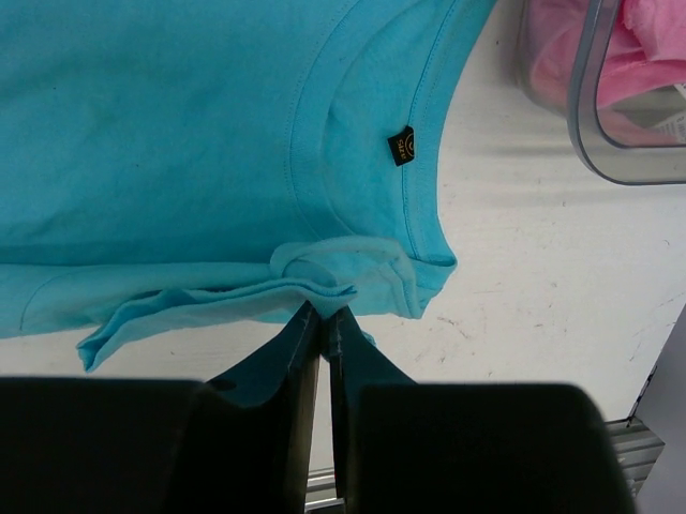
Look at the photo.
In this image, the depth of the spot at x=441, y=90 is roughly 23 centimetres.
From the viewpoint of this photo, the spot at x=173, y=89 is 20 centimetres away.
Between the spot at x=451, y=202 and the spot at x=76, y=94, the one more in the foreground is the spot at x=76, y=94.
